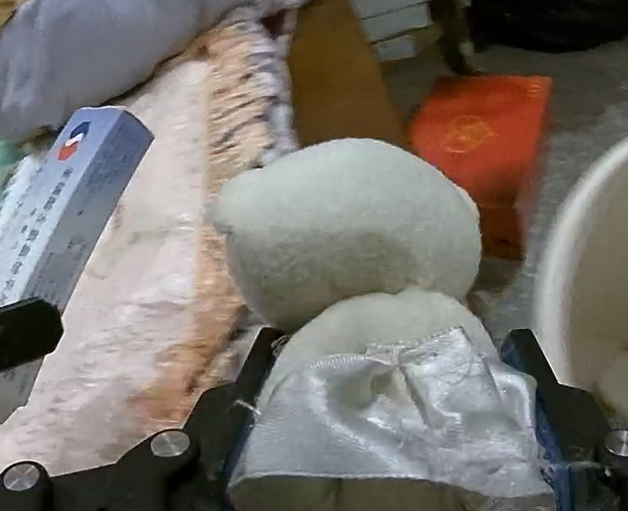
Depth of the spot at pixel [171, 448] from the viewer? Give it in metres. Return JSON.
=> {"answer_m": 0.082}
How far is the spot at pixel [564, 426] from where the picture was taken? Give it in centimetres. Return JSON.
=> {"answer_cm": 7.9}
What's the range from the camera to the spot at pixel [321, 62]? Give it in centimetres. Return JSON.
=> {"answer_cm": 39.1}
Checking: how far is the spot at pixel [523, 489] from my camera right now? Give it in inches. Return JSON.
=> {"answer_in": 2.7}
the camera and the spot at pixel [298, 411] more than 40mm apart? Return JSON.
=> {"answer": true}
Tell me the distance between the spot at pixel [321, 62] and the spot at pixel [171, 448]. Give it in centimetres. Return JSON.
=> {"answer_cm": 35.9}
